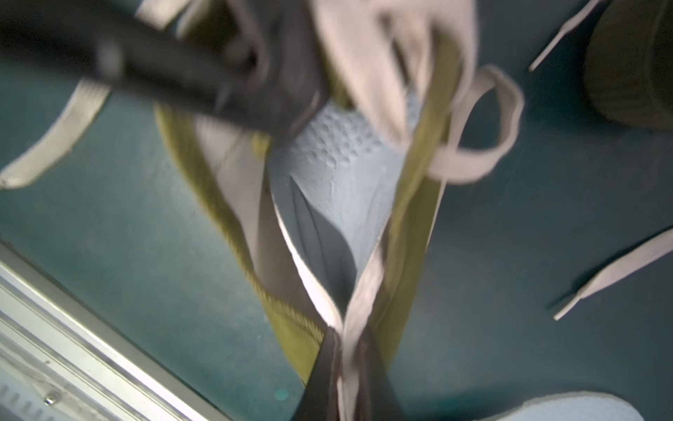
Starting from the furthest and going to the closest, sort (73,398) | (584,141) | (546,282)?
(73,398), (546,282), (584,141)

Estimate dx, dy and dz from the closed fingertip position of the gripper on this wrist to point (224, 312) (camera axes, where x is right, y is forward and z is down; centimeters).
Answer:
(-9.0, 8.7, 2.6)

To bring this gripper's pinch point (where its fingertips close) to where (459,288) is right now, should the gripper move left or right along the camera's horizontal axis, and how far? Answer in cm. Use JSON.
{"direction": "right", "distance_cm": 8.3}

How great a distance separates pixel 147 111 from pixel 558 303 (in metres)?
0.304

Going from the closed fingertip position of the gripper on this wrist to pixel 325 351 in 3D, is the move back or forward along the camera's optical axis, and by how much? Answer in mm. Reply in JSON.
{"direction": "back", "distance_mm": 17}

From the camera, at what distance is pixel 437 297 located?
169 millimetres

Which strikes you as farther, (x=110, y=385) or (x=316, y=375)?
(x=110, y=385)

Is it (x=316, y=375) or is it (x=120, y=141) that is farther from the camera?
(x=120, y=141)

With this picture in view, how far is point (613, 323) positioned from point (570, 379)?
0.050m

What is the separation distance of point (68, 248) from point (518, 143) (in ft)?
1.063

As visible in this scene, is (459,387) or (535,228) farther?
(459,387)

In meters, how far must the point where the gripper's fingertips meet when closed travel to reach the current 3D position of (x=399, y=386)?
0.132

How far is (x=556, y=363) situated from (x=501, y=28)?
218 mm

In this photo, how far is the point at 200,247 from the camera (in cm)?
17.1

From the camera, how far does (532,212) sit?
152 mm

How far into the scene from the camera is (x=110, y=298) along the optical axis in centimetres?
18.7

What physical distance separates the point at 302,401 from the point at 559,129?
185 mm

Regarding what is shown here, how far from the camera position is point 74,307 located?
0.189m

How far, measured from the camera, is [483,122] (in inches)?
5.58

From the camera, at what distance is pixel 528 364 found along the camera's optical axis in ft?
0.581

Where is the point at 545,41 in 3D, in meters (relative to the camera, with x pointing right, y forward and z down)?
(0.115, 0.131, -0.086)

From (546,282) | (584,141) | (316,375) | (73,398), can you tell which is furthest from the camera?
(73,398)

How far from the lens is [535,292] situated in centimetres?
16.4

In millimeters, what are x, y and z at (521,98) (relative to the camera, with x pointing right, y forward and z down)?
(106, 137, -59)

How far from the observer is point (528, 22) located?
0.424 ft

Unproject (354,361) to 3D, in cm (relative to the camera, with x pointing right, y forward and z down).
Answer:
(0.5, 8.1, 5.0)

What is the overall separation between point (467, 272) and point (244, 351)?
0.179 meters
